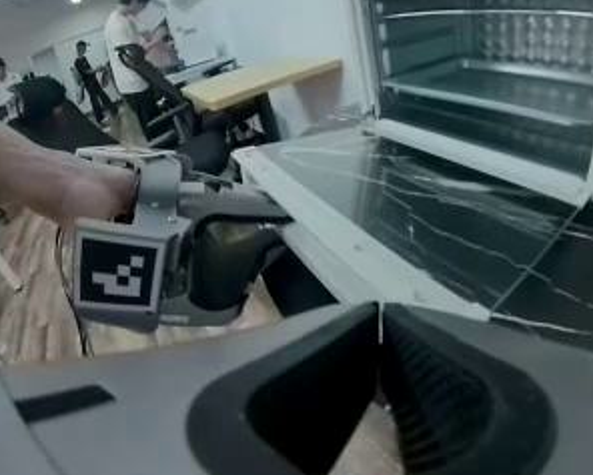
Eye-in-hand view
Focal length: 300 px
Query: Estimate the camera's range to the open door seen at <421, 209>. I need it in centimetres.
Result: about 30.3 centimetres
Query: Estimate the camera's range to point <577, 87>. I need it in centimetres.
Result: about 26.5 centimetres
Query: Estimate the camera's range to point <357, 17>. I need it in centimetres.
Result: about 33.8 centimetres
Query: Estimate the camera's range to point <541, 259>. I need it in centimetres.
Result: about 20.4 centimetres
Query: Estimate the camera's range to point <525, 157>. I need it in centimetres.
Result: about 25.0 centimetres
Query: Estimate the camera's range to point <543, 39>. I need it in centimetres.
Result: about 29.0 centimetres
